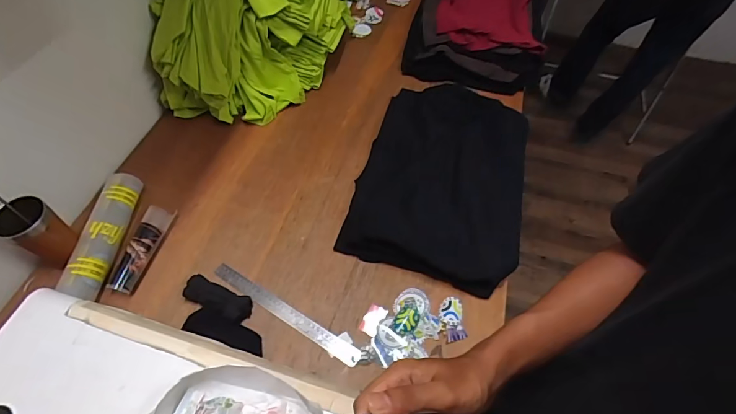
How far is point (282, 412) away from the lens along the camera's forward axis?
48.9cm

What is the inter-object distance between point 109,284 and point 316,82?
2.206 ft

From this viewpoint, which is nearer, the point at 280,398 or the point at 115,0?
the point at 280,398

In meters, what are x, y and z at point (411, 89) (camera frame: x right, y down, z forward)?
(0.120, -0.322, 1.078)

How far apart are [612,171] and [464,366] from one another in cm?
200.2

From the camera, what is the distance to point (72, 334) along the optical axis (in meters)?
0.528

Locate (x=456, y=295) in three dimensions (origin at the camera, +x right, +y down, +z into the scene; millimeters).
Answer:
(169, 169, 752)

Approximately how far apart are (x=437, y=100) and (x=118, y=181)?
770 millimetres

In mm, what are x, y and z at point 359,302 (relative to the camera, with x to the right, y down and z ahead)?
(-17, 182, 749)

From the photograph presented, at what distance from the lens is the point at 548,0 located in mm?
1939

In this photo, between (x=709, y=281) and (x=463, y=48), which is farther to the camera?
(x=463, y=48)

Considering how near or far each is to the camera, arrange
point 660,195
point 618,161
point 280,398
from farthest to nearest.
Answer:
point 618,161
point 280,398
point 660,195

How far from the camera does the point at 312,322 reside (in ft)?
2.361

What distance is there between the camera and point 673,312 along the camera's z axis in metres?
0.278

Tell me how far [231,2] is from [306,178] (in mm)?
411

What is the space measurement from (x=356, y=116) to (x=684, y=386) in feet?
2.878

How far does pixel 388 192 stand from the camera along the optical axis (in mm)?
855

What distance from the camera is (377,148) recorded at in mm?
955

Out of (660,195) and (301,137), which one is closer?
(660,195)

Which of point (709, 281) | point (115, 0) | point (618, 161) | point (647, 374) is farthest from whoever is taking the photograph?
point (618, 161)

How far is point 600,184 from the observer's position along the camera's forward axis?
1.929m

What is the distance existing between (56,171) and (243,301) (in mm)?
573

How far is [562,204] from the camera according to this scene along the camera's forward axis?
1.883 m
